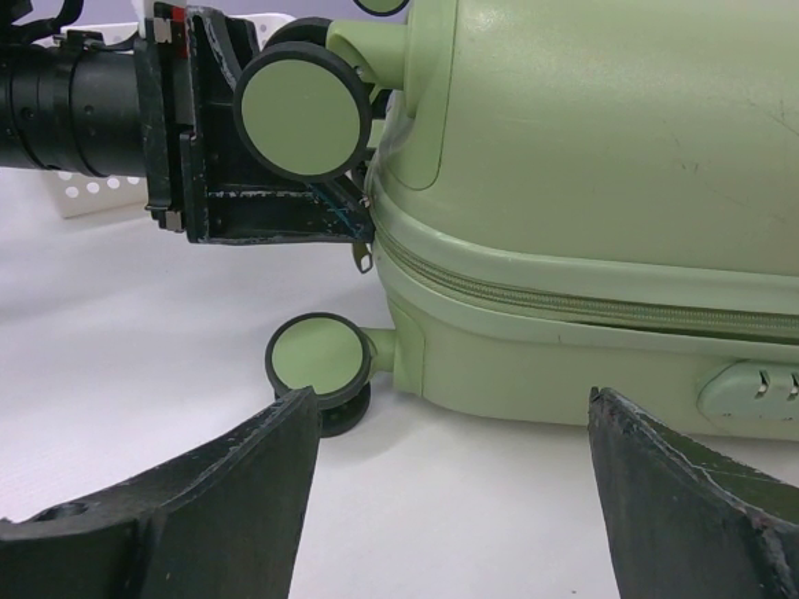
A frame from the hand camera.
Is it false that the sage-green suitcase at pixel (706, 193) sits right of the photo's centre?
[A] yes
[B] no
[B] no
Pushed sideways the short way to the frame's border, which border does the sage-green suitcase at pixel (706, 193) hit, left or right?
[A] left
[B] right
[B] right
